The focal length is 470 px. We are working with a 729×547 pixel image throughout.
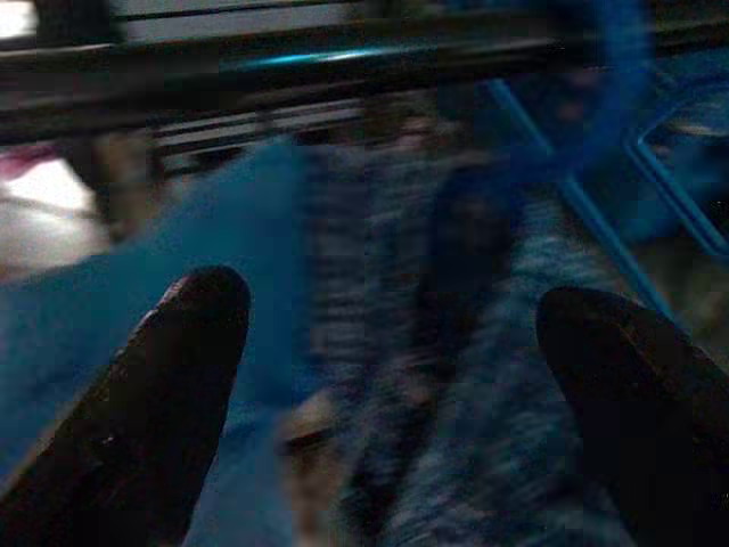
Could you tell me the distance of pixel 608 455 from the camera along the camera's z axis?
0.075 metres

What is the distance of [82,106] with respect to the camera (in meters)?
0.119

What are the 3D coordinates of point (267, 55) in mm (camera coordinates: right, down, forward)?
(-28, -61, 128)

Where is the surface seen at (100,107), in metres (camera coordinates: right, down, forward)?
(-0.071, -0.044, 0.120)

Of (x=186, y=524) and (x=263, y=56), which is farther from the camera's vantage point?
(x=263, y=56)

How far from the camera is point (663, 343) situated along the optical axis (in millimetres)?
70

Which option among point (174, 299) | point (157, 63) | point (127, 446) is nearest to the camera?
point (127, 446)

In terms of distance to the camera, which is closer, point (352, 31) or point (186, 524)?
point (186, 524)

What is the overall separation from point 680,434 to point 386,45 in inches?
4.91

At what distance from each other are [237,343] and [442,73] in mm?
109

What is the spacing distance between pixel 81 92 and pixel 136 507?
0.350 ft

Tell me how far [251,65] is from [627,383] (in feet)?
0.390

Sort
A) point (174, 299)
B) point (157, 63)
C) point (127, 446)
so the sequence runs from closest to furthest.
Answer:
point (127, 446) < point (174, 299) < point (157, 63)

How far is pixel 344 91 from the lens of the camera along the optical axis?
143 mm

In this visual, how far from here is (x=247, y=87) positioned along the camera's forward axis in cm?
13.0

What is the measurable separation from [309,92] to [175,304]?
8.7 centimetres

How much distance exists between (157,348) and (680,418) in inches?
2.87

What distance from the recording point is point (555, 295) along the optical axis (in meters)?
0.098

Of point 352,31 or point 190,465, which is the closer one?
point 190,465

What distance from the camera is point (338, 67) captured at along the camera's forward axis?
13.6 centimetres

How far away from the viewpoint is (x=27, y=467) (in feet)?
0.178

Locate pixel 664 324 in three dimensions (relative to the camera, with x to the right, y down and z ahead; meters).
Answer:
(0.048, 0.008, 0.074)

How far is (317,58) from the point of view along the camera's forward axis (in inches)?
5.22
